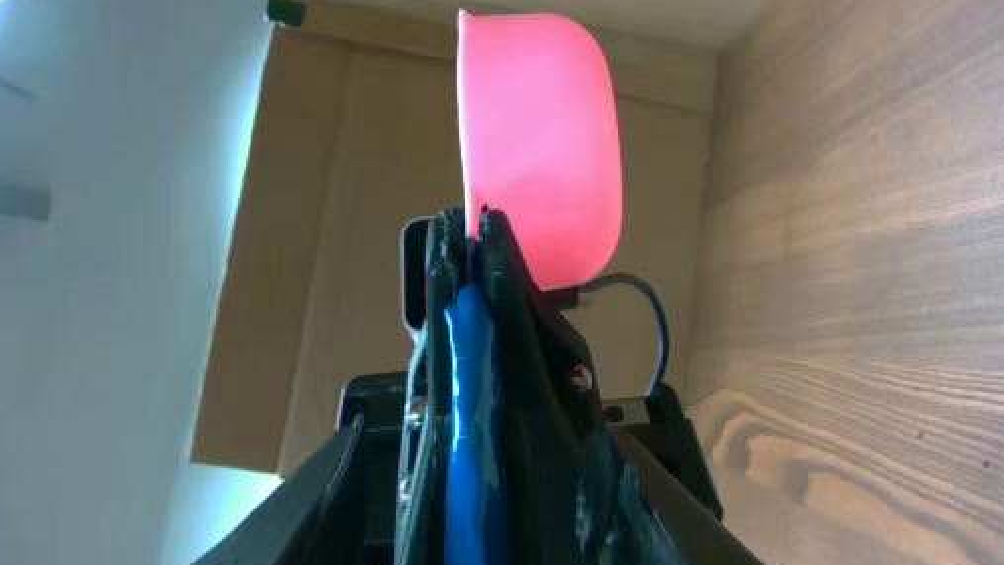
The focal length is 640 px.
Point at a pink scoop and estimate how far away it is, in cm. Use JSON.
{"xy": [533, 74], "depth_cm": 13.7}
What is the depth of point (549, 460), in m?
0.094
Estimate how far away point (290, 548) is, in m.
0.061
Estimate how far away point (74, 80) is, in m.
2.232
